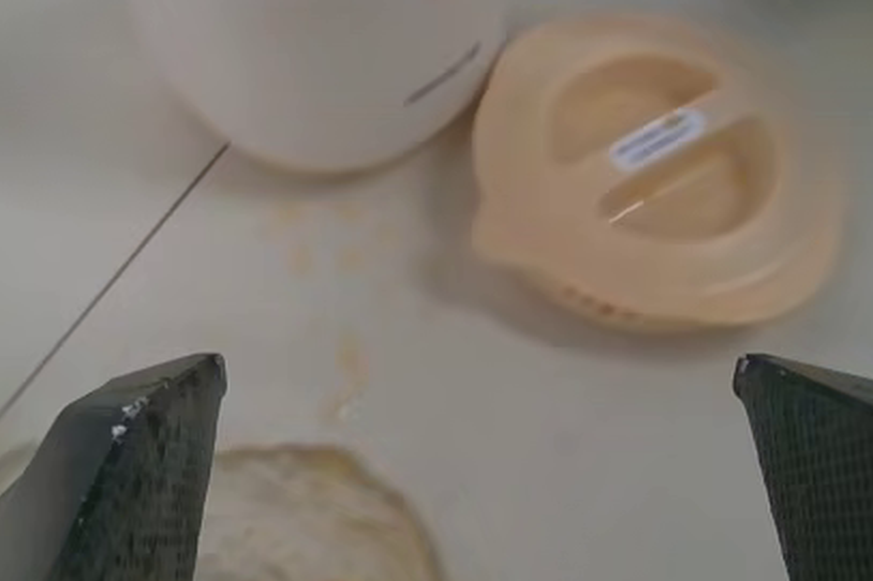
Can the hand, opened 3.5 inches, get around the lid seen at (653, 179)? Answer yes or no.
No

